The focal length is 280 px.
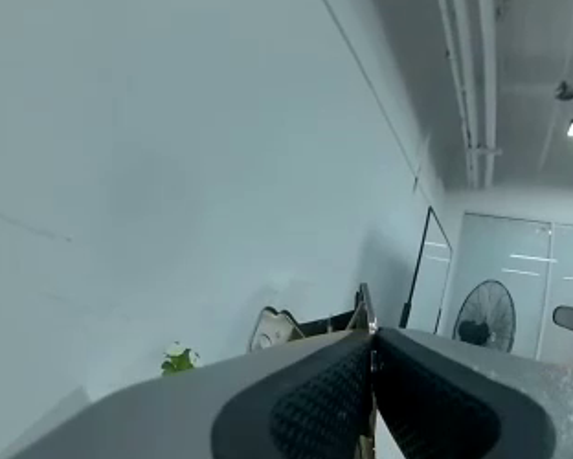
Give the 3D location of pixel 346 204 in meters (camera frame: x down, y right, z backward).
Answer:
(-0.118, 0.283, -1.319)

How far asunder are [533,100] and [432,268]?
7.976 ft

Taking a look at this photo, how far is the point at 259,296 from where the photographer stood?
3.248ft

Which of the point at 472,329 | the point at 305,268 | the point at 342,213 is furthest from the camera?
the point at 472,329

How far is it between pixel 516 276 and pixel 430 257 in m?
1.762

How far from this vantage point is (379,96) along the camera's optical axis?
139.0 cm

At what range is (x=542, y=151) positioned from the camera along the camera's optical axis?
230.9 cm

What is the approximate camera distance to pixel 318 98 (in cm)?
102.3

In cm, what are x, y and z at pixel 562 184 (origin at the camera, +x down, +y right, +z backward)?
(-43.8, 323.5, -219.5)

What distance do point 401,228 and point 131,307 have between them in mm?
1827

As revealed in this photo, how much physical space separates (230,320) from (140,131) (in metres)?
0.597

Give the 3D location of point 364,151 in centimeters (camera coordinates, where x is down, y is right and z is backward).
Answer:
(-41.1, 39.8, -137.5)

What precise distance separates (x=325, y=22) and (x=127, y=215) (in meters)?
0.999

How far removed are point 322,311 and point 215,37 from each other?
115.5 cm

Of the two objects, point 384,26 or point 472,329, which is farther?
point 472,329

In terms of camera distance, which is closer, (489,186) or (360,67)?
(360,67)

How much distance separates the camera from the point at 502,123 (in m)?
2.592

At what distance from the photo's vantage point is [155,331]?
72.2 cm

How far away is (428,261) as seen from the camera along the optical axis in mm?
1621

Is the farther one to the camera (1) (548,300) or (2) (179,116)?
(1) (548,300)

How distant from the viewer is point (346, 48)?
1.087 metres

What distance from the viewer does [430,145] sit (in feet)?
7.820

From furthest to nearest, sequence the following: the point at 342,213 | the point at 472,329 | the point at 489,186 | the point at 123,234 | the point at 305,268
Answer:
the point at 489,186
the point at 472,329
the point at 342,213
the point at 305,268
the point at 123,234
